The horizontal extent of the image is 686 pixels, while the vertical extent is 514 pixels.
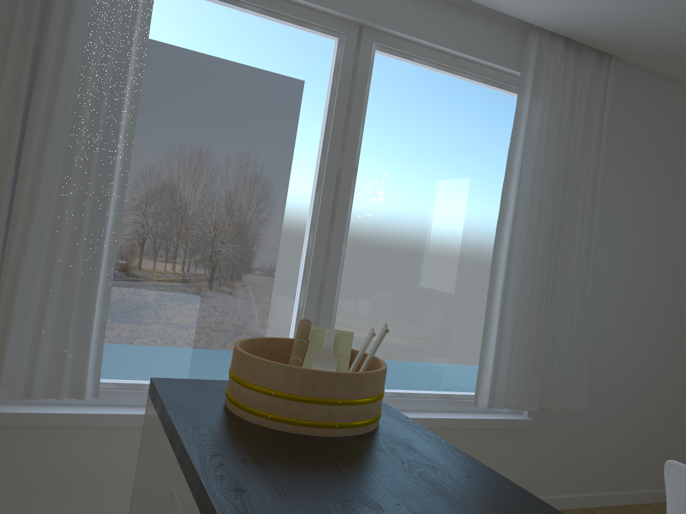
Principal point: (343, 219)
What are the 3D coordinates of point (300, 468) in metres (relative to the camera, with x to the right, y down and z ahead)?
(-0.08, 0.45, 1.06)

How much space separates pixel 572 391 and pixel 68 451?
104 inches

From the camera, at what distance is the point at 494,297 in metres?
3.23

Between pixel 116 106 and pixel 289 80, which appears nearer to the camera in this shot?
pixel 116 106

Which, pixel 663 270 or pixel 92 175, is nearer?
pixel 92 175

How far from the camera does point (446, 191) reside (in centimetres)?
324

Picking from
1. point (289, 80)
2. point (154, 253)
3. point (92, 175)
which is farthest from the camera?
point (289, 80)

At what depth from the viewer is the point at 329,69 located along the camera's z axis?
9.62 feet

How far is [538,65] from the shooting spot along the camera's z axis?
334cm

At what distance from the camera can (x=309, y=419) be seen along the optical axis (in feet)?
4.12

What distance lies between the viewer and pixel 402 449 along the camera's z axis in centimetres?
125

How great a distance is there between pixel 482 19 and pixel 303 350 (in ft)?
7.70

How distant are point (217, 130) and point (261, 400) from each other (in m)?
1.68

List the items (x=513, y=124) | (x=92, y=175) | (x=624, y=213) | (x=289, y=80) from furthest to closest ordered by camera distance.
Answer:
(x=624, y=213), (x=513, y=124), (x=289, y=80), (x=92, y=175)

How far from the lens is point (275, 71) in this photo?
9.24 feet

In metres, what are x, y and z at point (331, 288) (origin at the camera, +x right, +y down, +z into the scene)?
(-0.05, 0.34, 2.93)

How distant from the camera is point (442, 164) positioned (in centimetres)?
323

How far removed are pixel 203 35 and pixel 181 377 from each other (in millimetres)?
1541

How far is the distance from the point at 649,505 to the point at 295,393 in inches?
141

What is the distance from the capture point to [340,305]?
118 inches

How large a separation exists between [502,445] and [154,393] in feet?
8.09

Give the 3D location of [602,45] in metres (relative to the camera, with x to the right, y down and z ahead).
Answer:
(1.47, -0.99, 3.37)

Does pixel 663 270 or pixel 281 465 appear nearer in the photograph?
pixel 281 465
